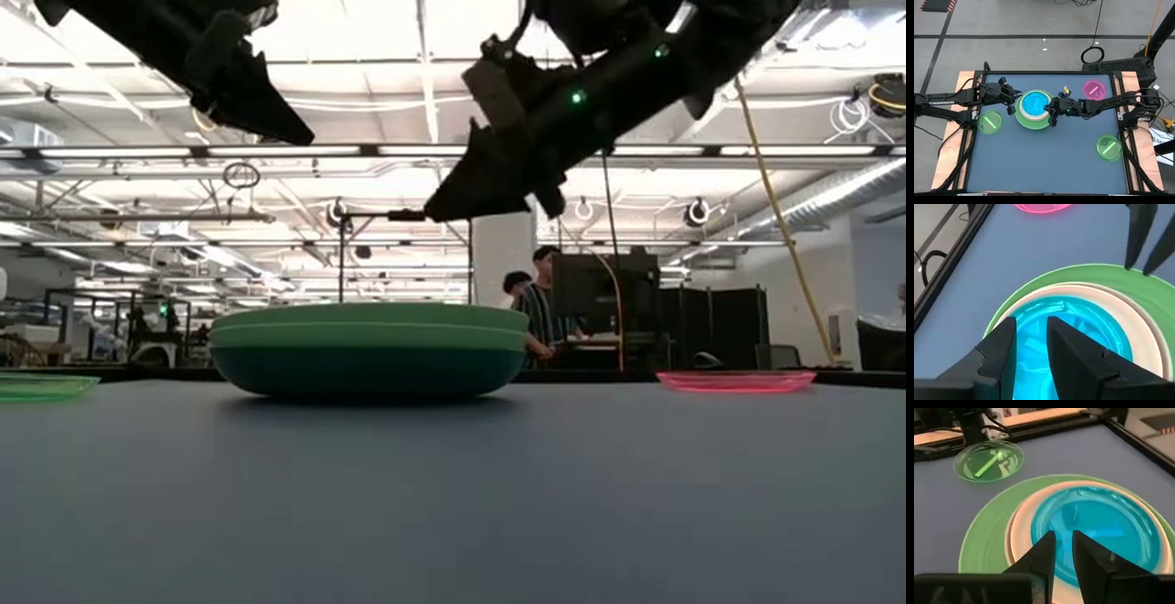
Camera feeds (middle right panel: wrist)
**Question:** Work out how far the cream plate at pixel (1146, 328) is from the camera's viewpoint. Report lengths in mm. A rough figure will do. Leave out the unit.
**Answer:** 284

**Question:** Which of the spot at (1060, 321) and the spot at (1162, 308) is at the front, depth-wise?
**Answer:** spot at (1060, 321)

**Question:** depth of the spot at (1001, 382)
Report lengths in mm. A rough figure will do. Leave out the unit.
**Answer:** 58

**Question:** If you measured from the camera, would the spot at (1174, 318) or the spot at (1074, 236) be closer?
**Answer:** spot at (1174, 318)

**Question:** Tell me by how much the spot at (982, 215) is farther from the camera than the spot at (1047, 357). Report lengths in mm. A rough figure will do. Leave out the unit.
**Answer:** 241

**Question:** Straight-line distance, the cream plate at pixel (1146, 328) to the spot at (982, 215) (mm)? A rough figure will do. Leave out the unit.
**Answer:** 417

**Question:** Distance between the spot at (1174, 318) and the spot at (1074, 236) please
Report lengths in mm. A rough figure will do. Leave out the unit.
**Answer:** 232

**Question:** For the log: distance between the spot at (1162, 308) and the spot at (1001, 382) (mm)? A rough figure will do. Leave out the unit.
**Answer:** 286

